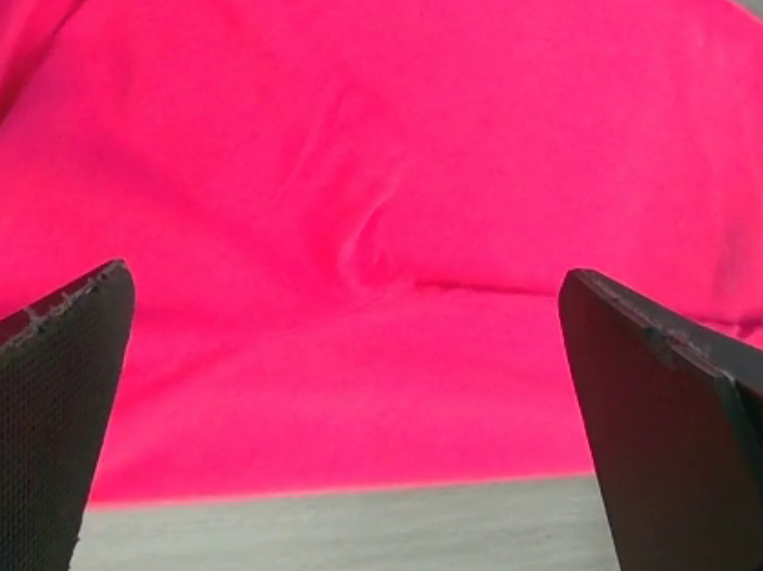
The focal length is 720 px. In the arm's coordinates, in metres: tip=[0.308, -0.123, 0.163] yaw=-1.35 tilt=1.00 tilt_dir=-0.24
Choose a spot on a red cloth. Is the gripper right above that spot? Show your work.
Red cloth: pixel (234, 22)
Going straight down, the gripper lands at: (136, 236)
Offset right in the picture ~ 0.038 m
Offset up in the picture ~ 0.084 m
Picture right, in the arm's axes = (cos(yaw), sin(yaw)) = (cos(-1.35), sin(-1.35)) = (0.219, -0.976)
Picture up, in the arm's axes = (-sin(yaw), cos(yaw)) = (0.976, 0.219)
Move = offset right * picture right + offset up * picture up = 0.038 * (0.219, -0.976) + 0.084 * (0.976, 0.219) = (0.090, -0.019) m
New position = tip + move = (0.308, -0.123) + (0.090, -0.019) = (0.398, -0.142) m
Length of the move = sqrt(0.090**2 + (-0.019)**2) = 0.092 m
Lined up (within 0.02 m)? 0.092 >= 0.02, so no
